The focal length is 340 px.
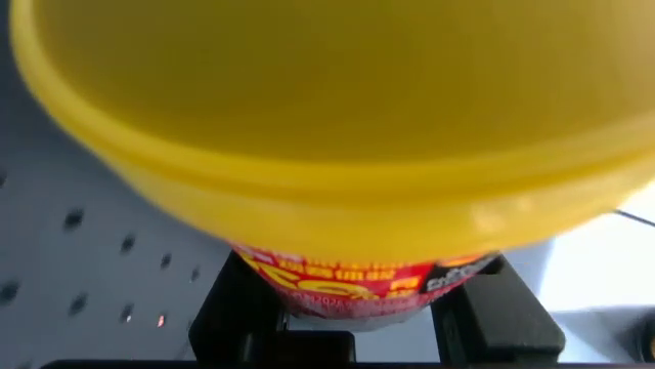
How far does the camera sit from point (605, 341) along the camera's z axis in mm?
192

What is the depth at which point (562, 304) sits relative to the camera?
204 mm

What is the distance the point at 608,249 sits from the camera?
216 mm

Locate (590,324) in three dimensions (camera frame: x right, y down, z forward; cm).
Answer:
(15.8, 8.0, 19.7)

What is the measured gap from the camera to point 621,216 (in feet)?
0.748

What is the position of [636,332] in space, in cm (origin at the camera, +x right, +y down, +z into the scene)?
(18.1, 8.3, 19.3)

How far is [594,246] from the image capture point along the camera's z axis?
0.218 metres

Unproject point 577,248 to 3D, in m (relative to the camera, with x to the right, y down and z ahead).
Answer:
(0.167, 0.039, 0.219)

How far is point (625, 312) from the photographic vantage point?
198 millimetres

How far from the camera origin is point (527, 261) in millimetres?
219

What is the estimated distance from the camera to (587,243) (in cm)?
22.0

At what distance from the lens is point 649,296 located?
0.200 metres
